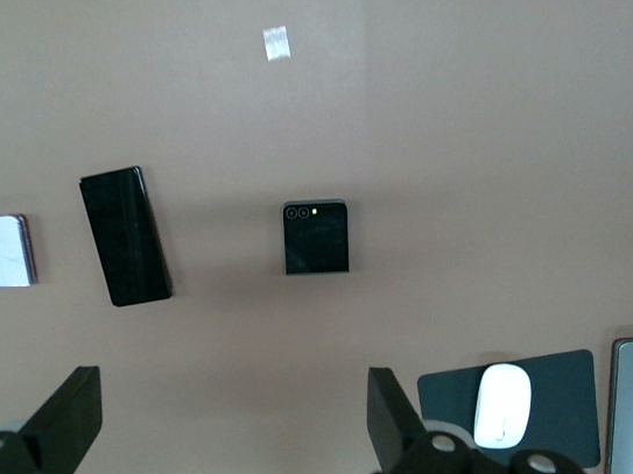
1. The gripper must shift which way to line up with the phone located at <115, 197>, left or right?
Left
2. how far in front of the tool tip is the phone located at <115, 197>, along the approach
In m, please.
0.348 metres
